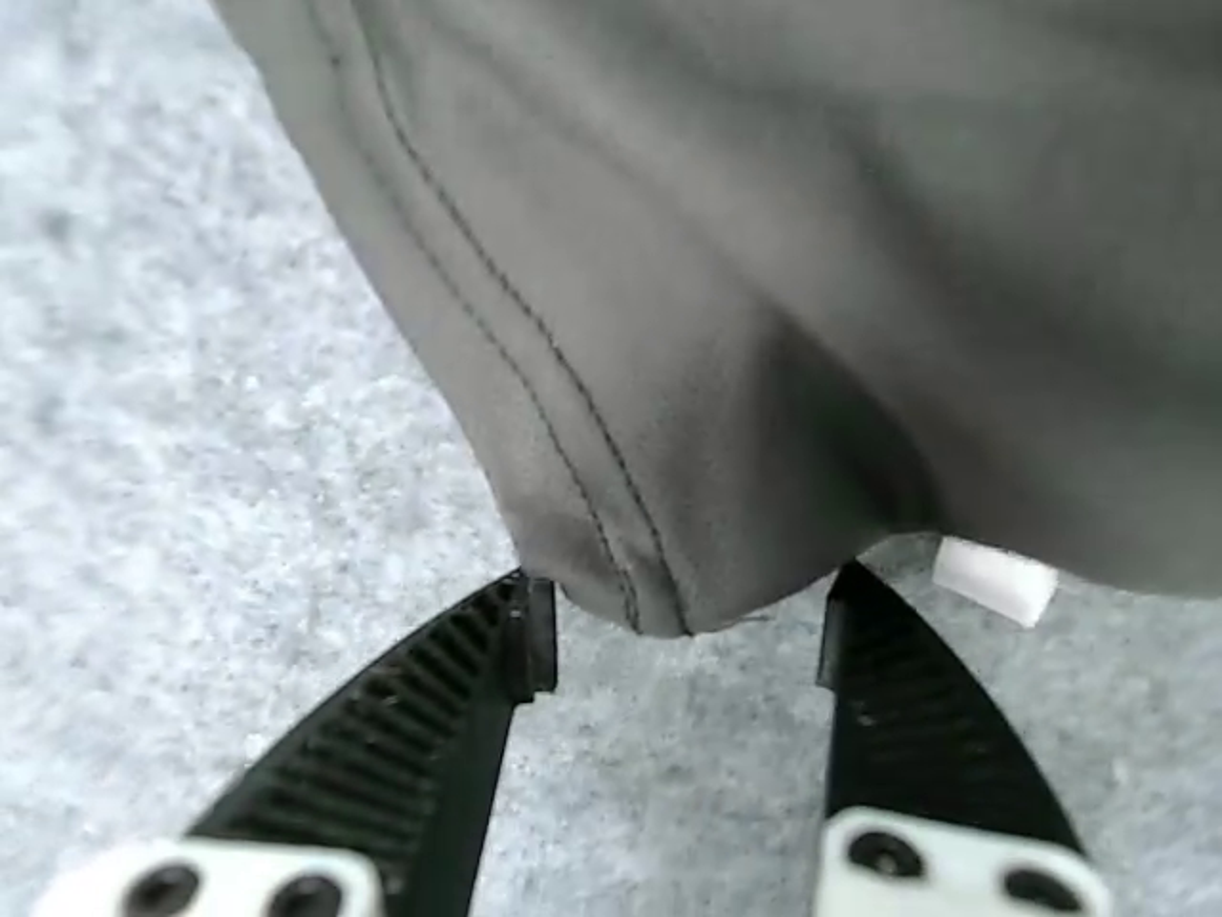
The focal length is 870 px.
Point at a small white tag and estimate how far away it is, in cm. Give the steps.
Location: (993, 579)
Endpoints: (936, 556), (1049, 602)
Span in pixels = √((1049 − 936)² + (602 − 556)²) = 122 px
Actual span ≈ 1.8 cm
Distance from the camera = focal length × actual span ÷ span in pixels = 870 × 1.8 ÷ 122 = 12.8 cm
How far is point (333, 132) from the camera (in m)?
0.098
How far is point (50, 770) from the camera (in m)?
0.159
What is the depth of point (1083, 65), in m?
0.086
